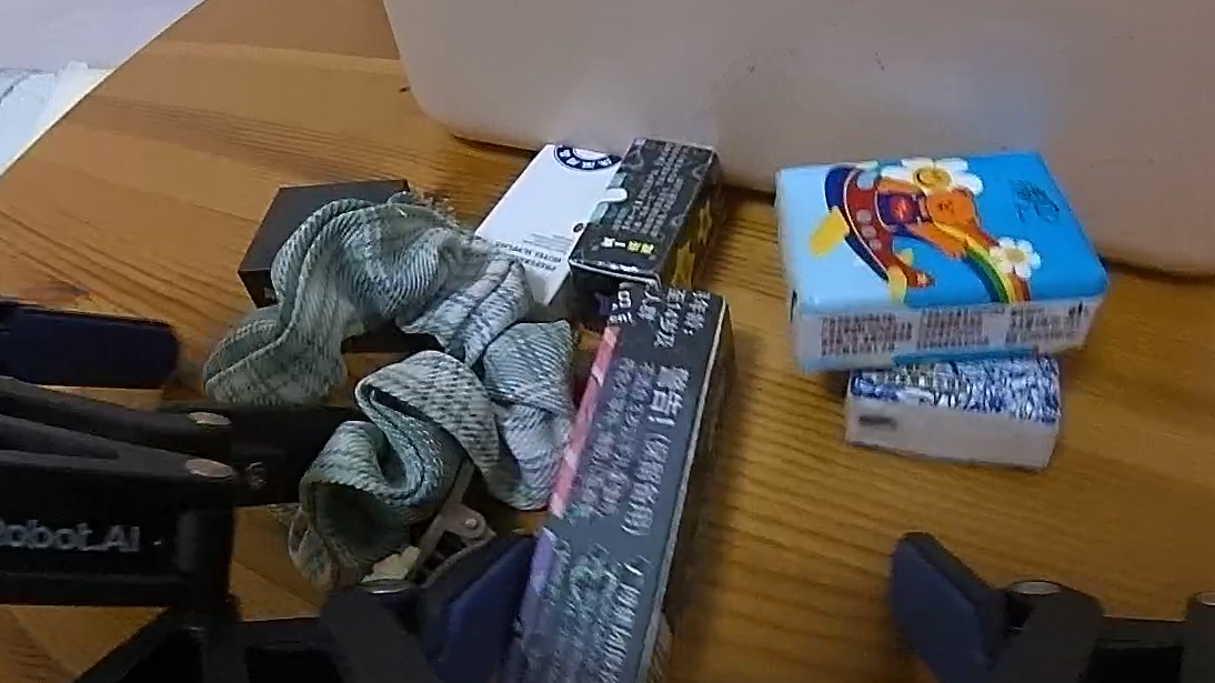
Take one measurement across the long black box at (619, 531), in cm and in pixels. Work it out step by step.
Real size ≈ 2.5 cm
Opposite edges: (547, 516), (677, 544)
Size in the image = sqrt((677 - 547)^2 + (544 - 516)^2) = 133 px
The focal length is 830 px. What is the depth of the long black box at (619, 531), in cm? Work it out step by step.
Distance = focal length * real size / size in the image = 830 * 2.5 / 133 = 15.6 cm
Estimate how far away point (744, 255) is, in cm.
22.6
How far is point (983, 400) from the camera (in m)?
0.168
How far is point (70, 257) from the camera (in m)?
0.233
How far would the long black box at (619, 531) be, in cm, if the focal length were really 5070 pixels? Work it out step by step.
Distance = focal length * real size / size in the image = 5070 * 2.5 / 133 = 95.3 cm
